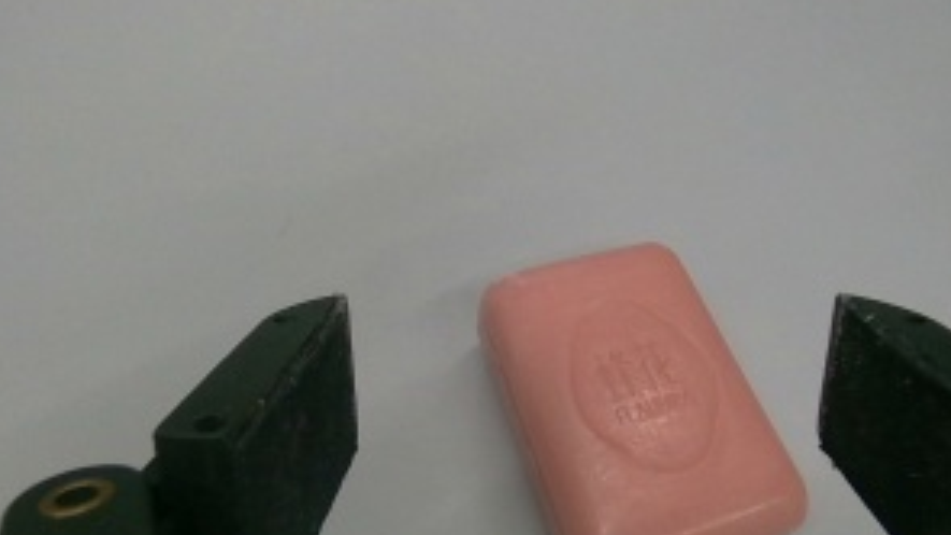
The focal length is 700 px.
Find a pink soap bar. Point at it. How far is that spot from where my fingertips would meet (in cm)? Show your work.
Where the fingertips would meet: at (575, 346), depth ≈ 11.4 cm
Pink soap bar: at (665, 475), depth ≈ 14.4 cm
Ahead = object depth − fingertip depth = 14.4 − 11.4 = 3.0 cm
Right of the fingertips ≈ 2.1 cm
Down from the fingertips ≈ 2.9 cm
Straight-line distance = √(ahead² + right² + down²) = √(3.0² + 2.1² + 2.9²) = 4.7 cm
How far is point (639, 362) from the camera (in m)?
0.158
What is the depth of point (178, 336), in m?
0.182
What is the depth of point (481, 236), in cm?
20.9
